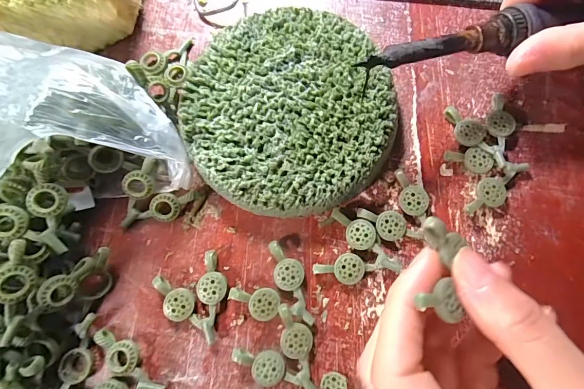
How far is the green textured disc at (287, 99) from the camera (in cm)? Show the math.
Opposite edges: (177, 112), (398, 112)
Physical span ≈ 11.0 cm
Apparent span = 398 − 177 = 221 px
Focal length ≈ 360 px
Distance = focal length × physical span ÷ apparent span = 360 × 11.0 ÷ 221 = 17.9 cm
